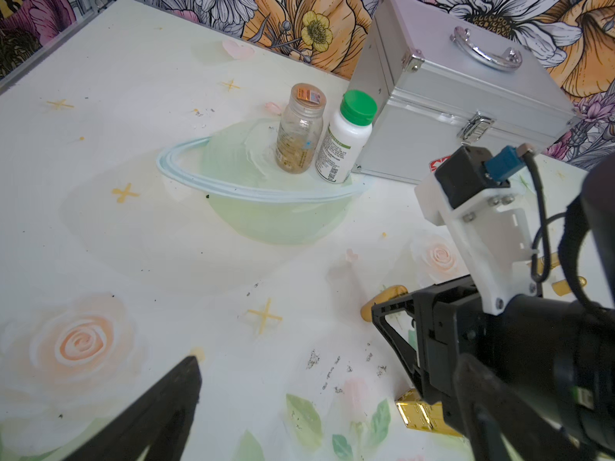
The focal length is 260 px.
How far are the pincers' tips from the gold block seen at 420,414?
Right now, the gold block seen at 420,414 is 0.183 meters from the gripper tips.
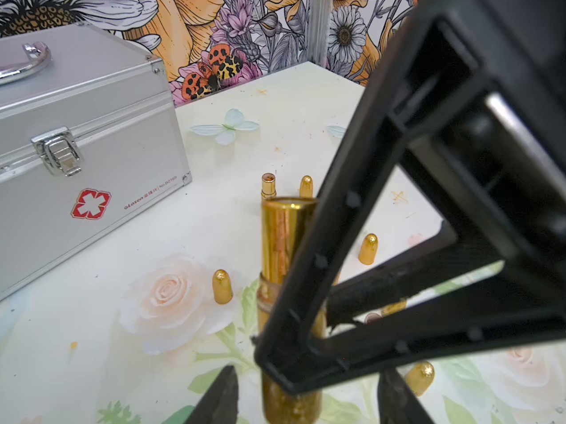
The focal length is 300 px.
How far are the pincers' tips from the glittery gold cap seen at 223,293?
Right now, the glittery gold cap seen at 223,293 is 0.235 meters from the gripper tips.
